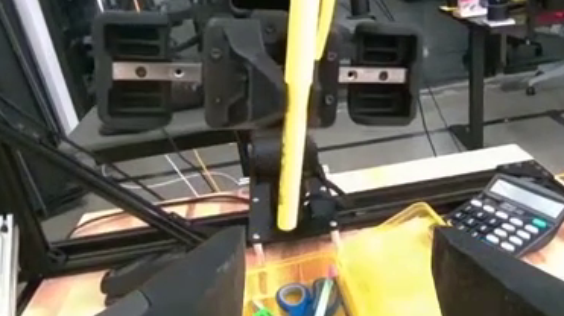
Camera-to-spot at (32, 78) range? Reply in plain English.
The spot at (32, 78) sits 3.05 m from the camera.
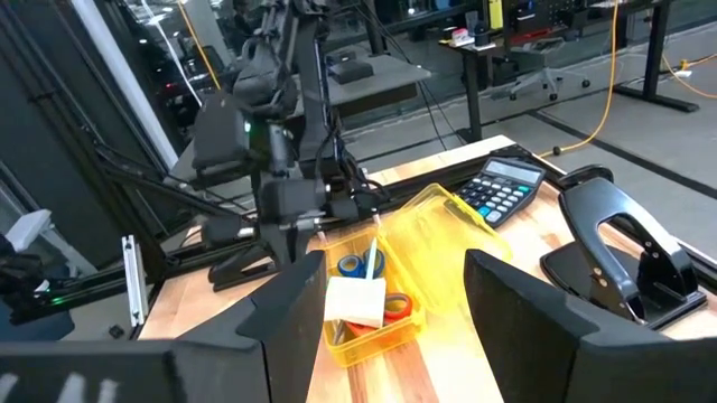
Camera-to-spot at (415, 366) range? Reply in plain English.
The spot at (415, 366) sits 0.40 m from the camera.
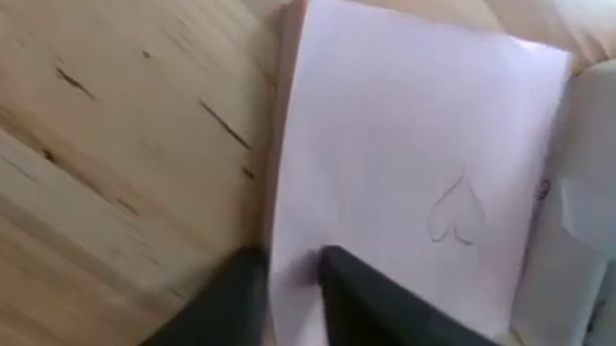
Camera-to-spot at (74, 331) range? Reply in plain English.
The spot at (74, 331) sits 0.09 m from the camera.
